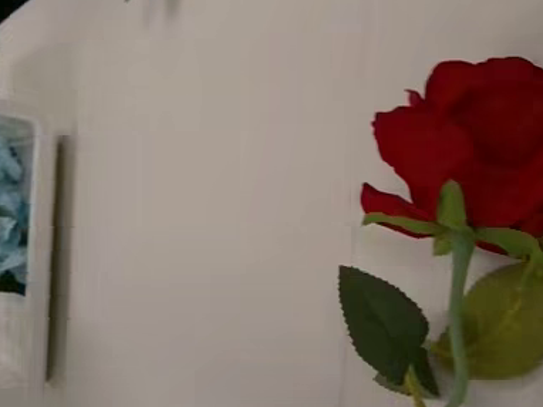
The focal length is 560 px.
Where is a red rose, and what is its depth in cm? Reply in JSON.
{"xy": [513, 143], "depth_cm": 18.7}
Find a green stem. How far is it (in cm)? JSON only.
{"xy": [464, 246], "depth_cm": 20.6}
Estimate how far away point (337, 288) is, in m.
0.323
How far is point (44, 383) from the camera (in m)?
0.667
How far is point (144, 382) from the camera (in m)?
0.496
